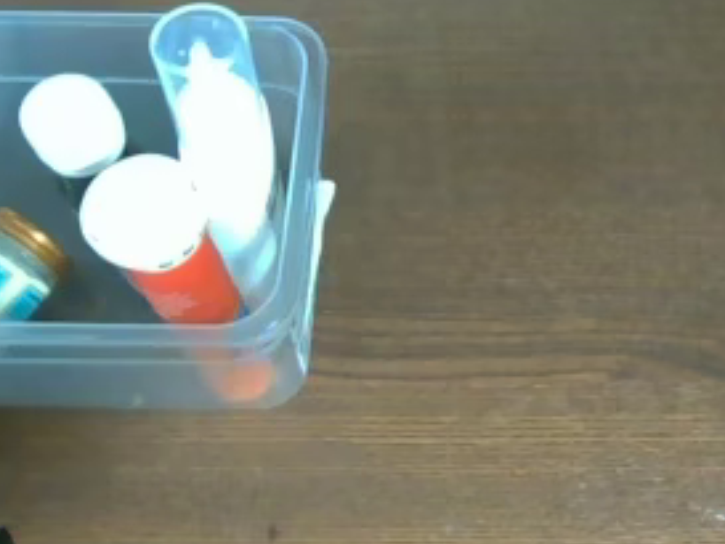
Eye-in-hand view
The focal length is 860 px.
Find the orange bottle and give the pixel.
(171, 245)
